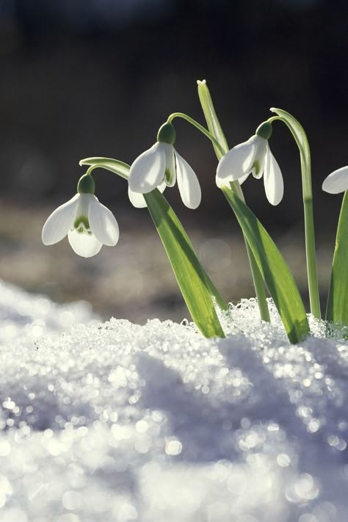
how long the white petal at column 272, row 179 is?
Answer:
Maybe 2.0 centimeters.
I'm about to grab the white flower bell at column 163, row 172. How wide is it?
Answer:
Something like 2.4 centimeters.
